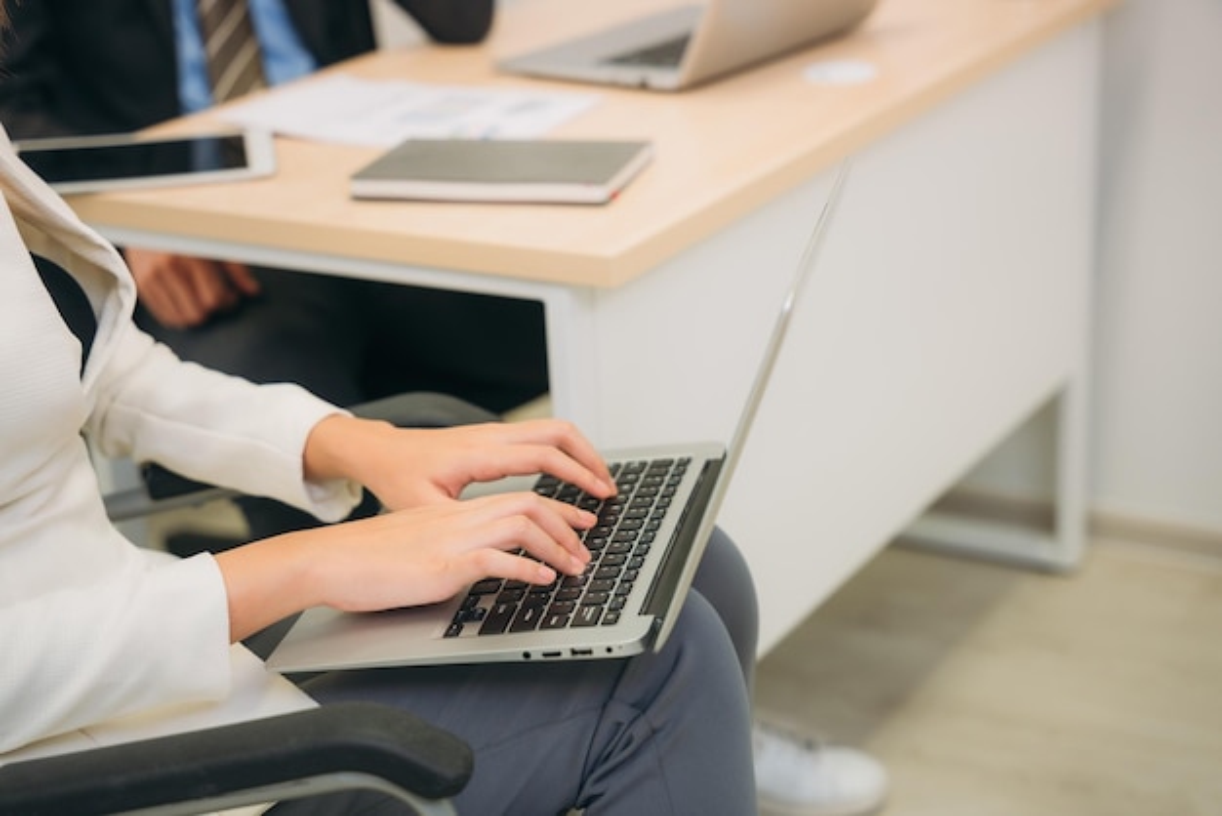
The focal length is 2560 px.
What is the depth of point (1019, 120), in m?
2.34
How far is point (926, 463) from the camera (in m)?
2.29
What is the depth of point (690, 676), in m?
1.59
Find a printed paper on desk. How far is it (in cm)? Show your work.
Position in the image: (405, 110)
Edge pixels: (221, 114), (584, 110)
Span in the image = √((584 - 221)² + (114 - 110)²) = 363 px
Actual span ≈ 31.0 cm
Depth = focal length · actual span / span in the image = 2560 · 31.0 / 363 = 218.6 cm
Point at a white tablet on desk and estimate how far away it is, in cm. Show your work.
Position in the image: (147, 161)
Edge pixels: (26, 163), (274, 155)
Span in the image = √((274 - 26)² + (163 - 155)²) = 248 px
Actual span ≈ 19.9 cm
Depth = focal length · actual span / span in the image = 2560 · 19.9 / 248 = 205.4 cm
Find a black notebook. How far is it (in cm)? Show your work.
Position in the image: (500, 170)
Edge pixels: (352, 178), (649, 159)
Span in the image = √((649 - 352)² + (178 - 159)²) = 298 px
Actual span ≈ 22.2 cm
Depth = focal length · actual span / span in the image = 2560 · 22.2 / 298 = 190.7 cm
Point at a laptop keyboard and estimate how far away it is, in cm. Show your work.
Position in the image: (604, 565)
Edge pixels: (448, 637), (690, 463)
Span in the image = √((690 - 448)² + (637 - 463)²) = 298 px
Actual span ≈ 18.4 cm
Depth = focal length · actual span / span in the image = 2560 · 18.4 / 298 = 158.1 cm
